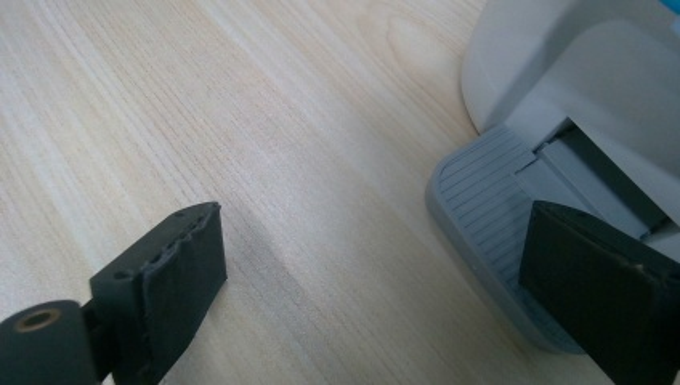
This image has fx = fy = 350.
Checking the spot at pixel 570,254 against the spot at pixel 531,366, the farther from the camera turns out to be the spot at pixel 531,366.
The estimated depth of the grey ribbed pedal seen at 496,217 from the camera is 10.9 centimeters.
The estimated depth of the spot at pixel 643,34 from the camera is 7.8 centimeters.
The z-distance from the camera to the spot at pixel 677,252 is 9.7 centimeters.
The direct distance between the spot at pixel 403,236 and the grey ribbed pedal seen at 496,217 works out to 3.0 centimeters.
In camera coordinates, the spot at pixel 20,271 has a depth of 9.7 centimeters.
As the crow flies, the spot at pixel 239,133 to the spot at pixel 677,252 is 13.9 centimeters.
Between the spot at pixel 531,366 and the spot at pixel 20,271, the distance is 15.0 centimeters.
